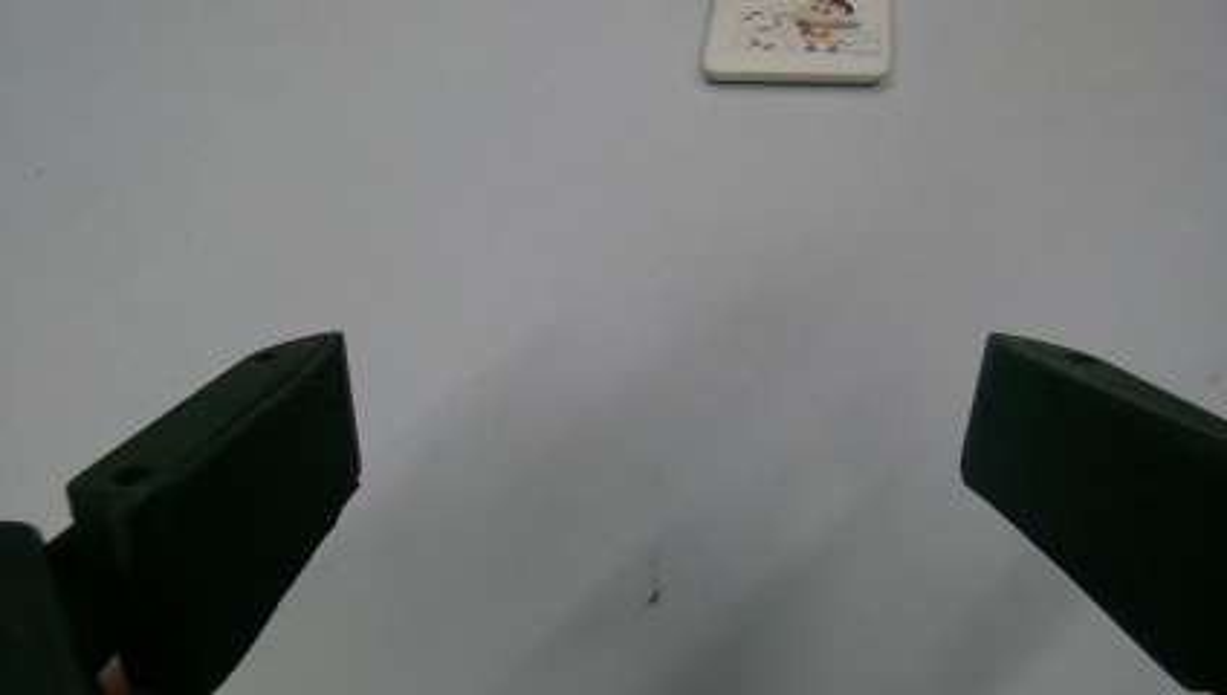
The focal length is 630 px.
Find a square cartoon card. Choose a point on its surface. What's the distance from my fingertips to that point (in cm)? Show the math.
Where the fingertips would meet: pixel (667, 389), depth ~ 11.4 cm
Square cartoon card: pixel (777, 39), depth ~ 20.3 cm
Forward = object depth - fingertip depth = 20.3 - 11.4 = 8.9 cm
Right of the fingertips ~ 4.3 cm
Down from the fingertips ~ -10.8 cm
Total distance = sqrt(forward**2 + right**2 + down**2) = sqrt(8.9**2 + 4.3**2 + (-10.8)**2) = 14.6 cm
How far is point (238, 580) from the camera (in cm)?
6.7
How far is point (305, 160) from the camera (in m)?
0.218
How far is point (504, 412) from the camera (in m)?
0.161
